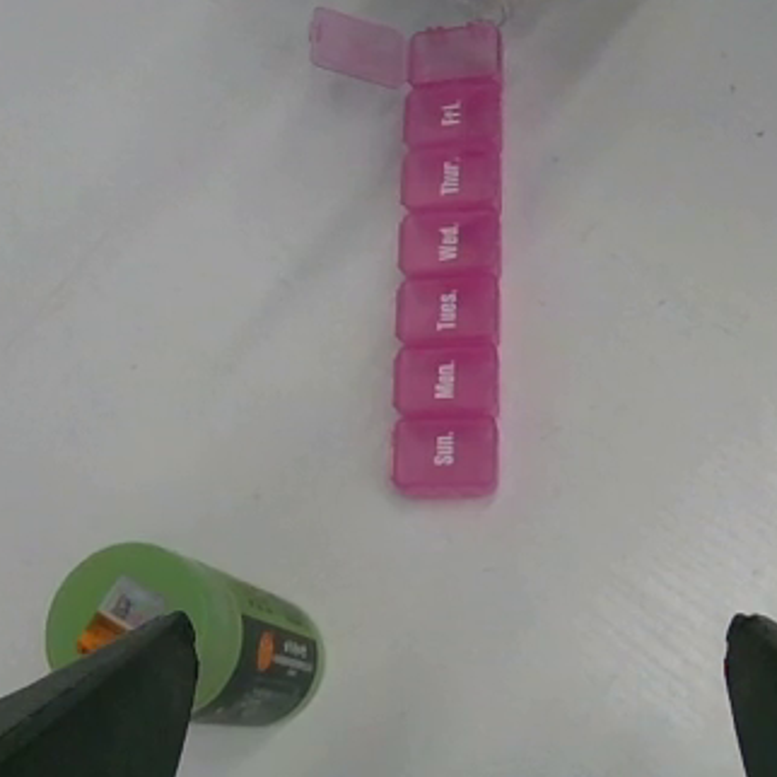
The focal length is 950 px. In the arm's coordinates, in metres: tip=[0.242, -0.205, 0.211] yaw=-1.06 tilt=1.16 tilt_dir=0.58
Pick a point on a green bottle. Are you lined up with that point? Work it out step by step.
Green bottle: at (256, 640)
Going straight down, the gripper lands at: (556, 720)
Gap right in the picture ≈ -0.086 m
Gap up in the picture ≈ 0.021 m
Picture right, in the arm's axes = (cos(yaw), sin(yaw)) = (cos(-1.06), sin(-1.06)) = (0.489, -0.872)
Picture up, in the arm's axes = (-sin(yaw), cos(yaw)) = (0.872, 0.489)
Move = gap right · picture right + gap up · picture up = -0.086 · (0.489, -0.872) + 0.021 · (0.872, 0.489) = (-0.024, 0.085) m
Target = tip + move = (0.242, -0.205) + (-0.024, 0.085) = (0.218, -0.120) m
Distance to move = √((-0.024)² + 0.085²) = 0.088 m
Lined up (within 0.02 m)? 0.088 ≥ 0.02, so no
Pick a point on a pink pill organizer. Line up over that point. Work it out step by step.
Pink pill organizer: at (450, 182)
Going straight down, the gripper lands at: (556, 720)
Gap right in the picture ≈ -0.035 m
Gap up in the picture ≈ 0.205 m
Picture right, in the arm's axes = (cos(yaw), sin(yaw)) = (cos(-1.06), sin(-1.06)) = (0.489, -0.872)
Picture up, in the arm's axes = (-sin(yaw), cos(yaw)) = (0.872, 0.489)
Move = gap right · picture right + gap up · picture up = -0.035 · (0.489, -0.872) + 0.205 · (0.872, 0.489) = (0.162, 0.131) m
Target = tip + move = (0.242, -0.205) + (0.162, 0.131) = (0.404, -0.074) m
Distance to move = √(0.162² + 0.131²) = 0.208 m
Lined up before the move (within 0.02 m)? 0.208 ≥ 0.02, so no
